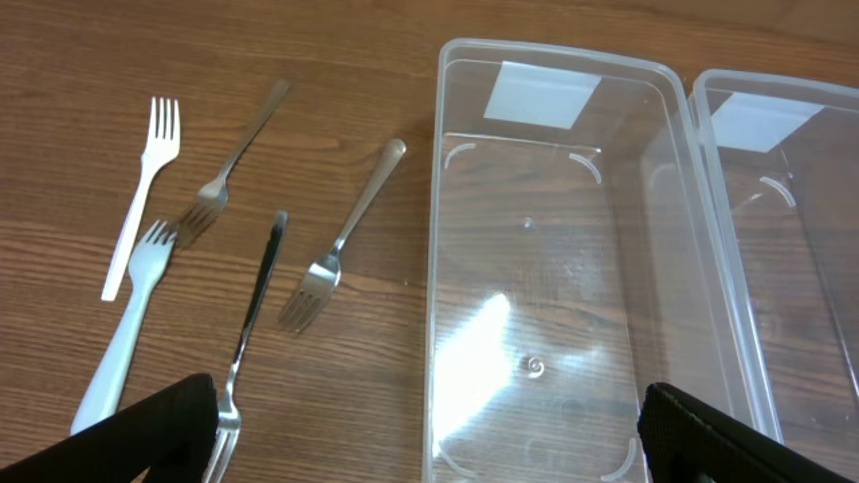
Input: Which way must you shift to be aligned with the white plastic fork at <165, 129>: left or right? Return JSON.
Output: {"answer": "left"}
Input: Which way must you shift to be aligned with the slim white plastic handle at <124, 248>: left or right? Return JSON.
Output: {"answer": "left"}
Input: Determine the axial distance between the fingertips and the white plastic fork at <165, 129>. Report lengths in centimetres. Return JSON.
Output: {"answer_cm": 30.4}
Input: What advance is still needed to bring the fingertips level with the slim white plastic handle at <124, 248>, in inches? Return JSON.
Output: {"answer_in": 8.6}
